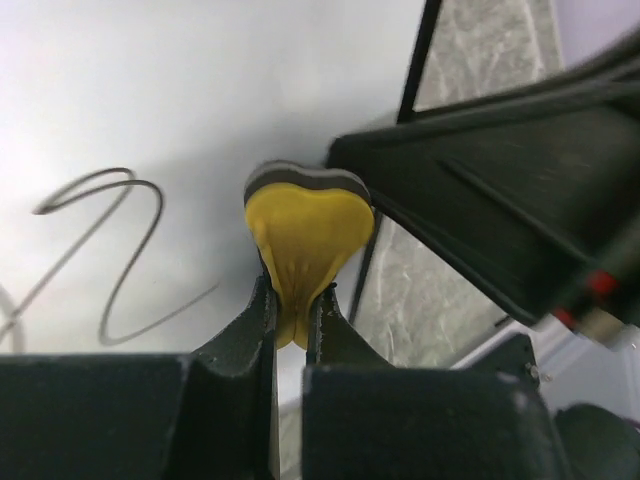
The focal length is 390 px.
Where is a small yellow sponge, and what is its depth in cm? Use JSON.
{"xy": [305, 225], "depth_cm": 11.1}
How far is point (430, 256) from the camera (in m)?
0.33
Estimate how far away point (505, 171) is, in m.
0.11
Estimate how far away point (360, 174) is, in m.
0.13
